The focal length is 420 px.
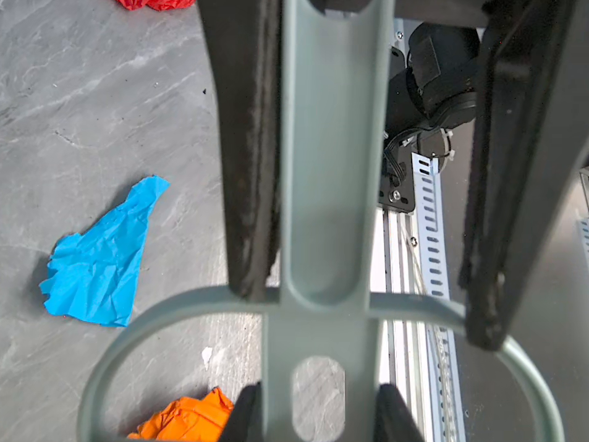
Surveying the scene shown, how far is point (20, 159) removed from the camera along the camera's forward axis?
274 mm

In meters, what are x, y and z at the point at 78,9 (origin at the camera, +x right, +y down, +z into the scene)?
(-0.164, -0.151, 0.312)

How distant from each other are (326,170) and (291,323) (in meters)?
0.030

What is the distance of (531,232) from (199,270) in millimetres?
277

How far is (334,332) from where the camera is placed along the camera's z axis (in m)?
0.086

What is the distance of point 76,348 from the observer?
0.890 feet

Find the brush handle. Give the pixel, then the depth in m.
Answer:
[335,142], 0.072 m

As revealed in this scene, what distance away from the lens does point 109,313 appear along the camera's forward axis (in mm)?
277

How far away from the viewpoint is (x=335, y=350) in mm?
89

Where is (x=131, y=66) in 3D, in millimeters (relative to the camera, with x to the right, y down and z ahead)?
(-127, -114, 324)

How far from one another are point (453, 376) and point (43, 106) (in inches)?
16.51

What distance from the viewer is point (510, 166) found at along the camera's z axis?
65mm

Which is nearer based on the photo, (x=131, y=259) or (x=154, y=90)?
(x=131, y=259)

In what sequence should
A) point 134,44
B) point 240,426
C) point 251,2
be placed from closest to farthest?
point 251,2
point 240,426
point 134,44

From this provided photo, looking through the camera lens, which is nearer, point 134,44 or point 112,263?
point 112,263

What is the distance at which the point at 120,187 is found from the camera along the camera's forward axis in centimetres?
30.2

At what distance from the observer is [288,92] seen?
0.069m

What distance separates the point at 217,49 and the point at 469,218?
0.197 ft
